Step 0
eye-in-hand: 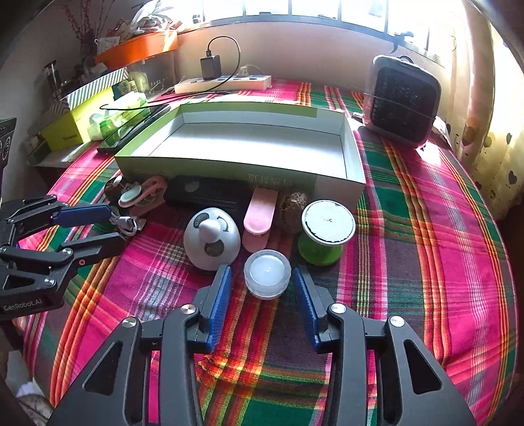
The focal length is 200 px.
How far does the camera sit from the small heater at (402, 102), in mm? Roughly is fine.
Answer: It's about 193 mm away.
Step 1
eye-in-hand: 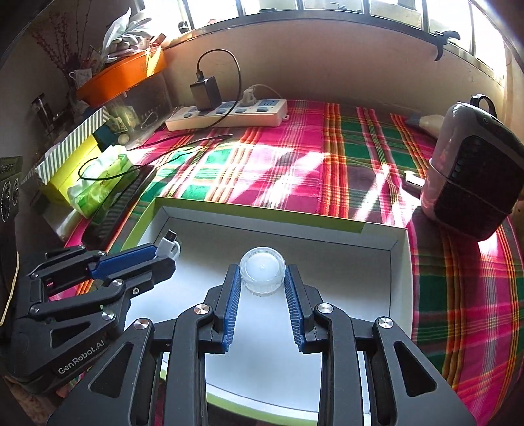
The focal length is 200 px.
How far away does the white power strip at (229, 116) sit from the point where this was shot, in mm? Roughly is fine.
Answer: Estimated at 319 mm.
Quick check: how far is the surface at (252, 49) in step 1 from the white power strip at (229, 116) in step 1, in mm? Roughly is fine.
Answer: 211 mm or so.
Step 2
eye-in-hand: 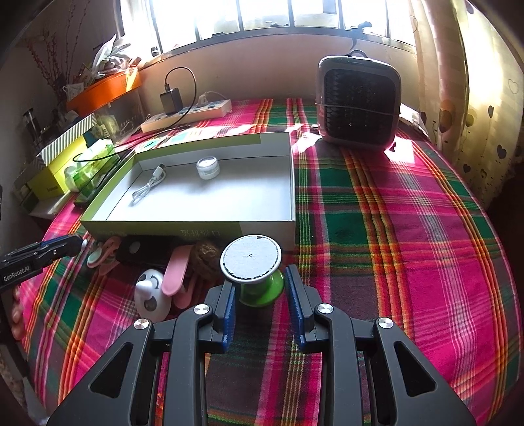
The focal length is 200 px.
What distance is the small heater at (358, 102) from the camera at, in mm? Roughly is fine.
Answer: 198 mm or so.
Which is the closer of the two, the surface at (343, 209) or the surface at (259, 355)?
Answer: I'd say the surface at (259, 355).
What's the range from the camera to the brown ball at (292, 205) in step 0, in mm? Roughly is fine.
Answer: About 130 mm from the camera.
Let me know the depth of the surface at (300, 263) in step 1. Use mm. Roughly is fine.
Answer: 162 mm or so.
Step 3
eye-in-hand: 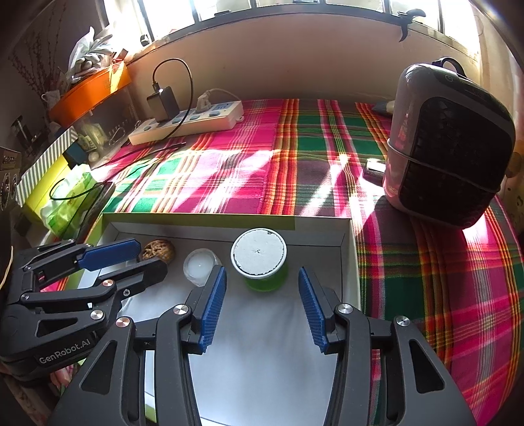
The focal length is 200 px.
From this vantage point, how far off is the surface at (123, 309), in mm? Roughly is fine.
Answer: Roughly 136 mm.
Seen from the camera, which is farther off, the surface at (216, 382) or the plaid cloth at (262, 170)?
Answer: Probably the plaid cloth at (262, 170).
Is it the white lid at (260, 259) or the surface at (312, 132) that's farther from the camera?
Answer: The surface at (312, 132) sits farther back.
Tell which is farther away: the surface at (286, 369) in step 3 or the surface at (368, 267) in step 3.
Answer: The surface at (368, 267) in step 3 is further.
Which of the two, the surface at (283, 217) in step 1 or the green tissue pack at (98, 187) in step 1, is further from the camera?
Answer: The farther one is the green tissue pack at (98, 187) in step 1.
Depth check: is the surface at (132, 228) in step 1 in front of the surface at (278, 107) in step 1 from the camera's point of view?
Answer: Yes
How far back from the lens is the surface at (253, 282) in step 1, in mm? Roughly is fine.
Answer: 111 mm, roughly.
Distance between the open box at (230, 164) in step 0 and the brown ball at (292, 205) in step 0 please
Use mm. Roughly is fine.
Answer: Roughly 57 mm in a straight line.
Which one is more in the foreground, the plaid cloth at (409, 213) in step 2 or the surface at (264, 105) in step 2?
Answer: Closer: the plaid cloth at (409, 213) in step 2
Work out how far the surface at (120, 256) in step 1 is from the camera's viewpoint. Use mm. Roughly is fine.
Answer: Around 119 mm.
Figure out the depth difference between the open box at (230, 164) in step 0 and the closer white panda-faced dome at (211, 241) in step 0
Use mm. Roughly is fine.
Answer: 23 mm more distance.
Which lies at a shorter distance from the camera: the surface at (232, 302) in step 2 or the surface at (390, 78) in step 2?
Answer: I'd say the surface at (232, 302) in step 2.
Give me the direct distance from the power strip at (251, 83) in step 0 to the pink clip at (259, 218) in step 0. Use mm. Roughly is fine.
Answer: Looks like 401 mm.
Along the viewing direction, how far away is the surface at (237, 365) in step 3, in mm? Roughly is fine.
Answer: About 105 mm.
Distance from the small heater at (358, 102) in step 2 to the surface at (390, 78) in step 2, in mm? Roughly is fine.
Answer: Roughly 56 mm.
